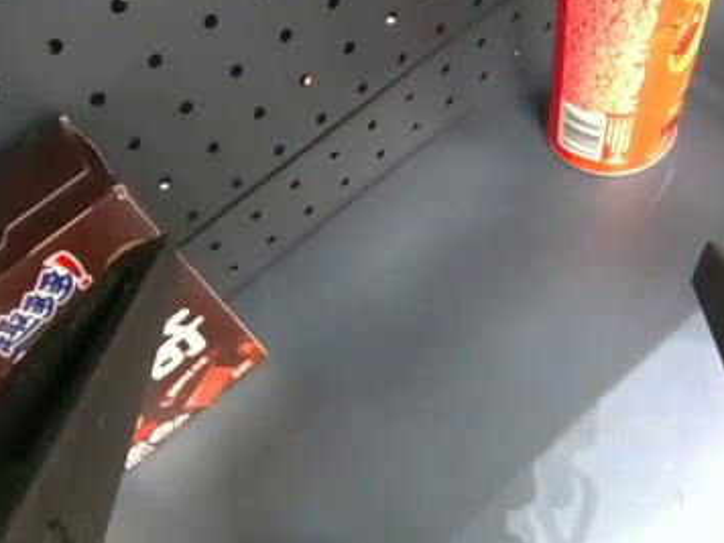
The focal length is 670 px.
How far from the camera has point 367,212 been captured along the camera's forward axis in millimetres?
363

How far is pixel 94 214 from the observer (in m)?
0.207

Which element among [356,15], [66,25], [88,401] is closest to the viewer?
[88,401]

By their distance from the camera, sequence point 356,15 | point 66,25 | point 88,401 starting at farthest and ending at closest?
point 356,15 > point 66,25 > point 88,401

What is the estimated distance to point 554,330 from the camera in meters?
0.310

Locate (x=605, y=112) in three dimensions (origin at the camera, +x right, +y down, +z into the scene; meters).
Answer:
(0.111, -0.072, 0.305)

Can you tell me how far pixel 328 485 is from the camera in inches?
11.64

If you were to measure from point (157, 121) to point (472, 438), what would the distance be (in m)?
0.185

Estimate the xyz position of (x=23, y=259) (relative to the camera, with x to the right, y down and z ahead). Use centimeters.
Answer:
(-9.9, -0.3, 20.0)

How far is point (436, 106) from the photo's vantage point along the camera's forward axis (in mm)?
360

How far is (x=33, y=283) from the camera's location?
207 millimetres

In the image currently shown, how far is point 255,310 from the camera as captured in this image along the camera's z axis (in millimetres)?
348

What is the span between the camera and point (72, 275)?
0.707 ft

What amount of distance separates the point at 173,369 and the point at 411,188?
0.159 meters

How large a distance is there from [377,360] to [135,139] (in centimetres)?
14.5

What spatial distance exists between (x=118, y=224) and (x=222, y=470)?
142 millimetres

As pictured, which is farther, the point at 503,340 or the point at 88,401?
the point at 503,340

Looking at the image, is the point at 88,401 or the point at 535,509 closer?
the point at 88,401

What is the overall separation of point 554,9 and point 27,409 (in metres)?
0.359

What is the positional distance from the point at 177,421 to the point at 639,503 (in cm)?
20.7

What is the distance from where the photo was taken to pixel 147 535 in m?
0.300

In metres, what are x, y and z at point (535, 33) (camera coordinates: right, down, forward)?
(0.096, -0.131, 0.372)

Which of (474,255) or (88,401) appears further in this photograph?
(474,255)
